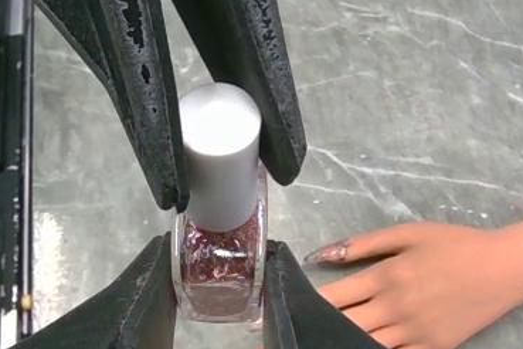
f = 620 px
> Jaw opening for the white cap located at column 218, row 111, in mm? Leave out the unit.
13
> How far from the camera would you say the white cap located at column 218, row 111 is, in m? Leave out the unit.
0.108
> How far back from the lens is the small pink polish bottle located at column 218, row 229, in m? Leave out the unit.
0.125
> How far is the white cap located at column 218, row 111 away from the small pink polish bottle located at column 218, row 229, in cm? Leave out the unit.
2.8
